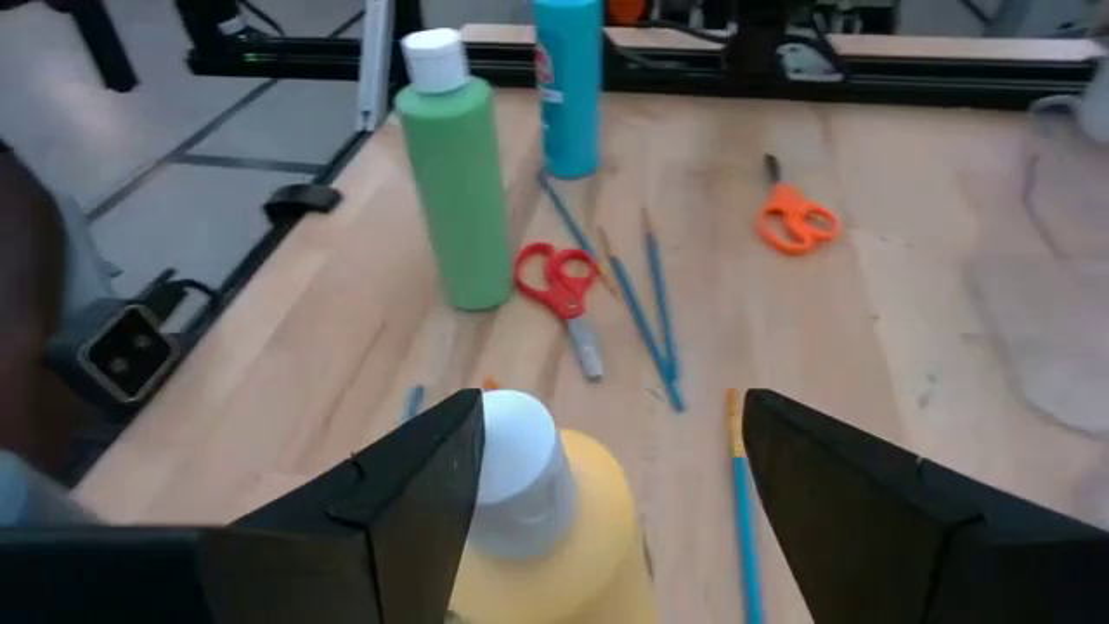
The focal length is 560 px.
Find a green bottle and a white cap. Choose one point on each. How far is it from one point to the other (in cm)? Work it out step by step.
Green bottle: pixel (444, 104), depth ≈ 27.3 cm
White cap: pixel (434, 45), depth ≈ 26.2 cm
Offset in the image plane ≈ 2.4 cm
Depth offset = 27.3 − 26.2 = 1.1 cm
Total distance = √(offset in the image plane² + depth offset²) = √(2.4² + 1.1²) = 2.6 cm
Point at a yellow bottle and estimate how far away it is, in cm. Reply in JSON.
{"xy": [551, 571], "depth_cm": 13.1}
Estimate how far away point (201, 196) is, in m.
2.02
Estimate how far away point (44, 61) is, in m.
2.93
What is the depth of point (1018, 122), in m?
0.51
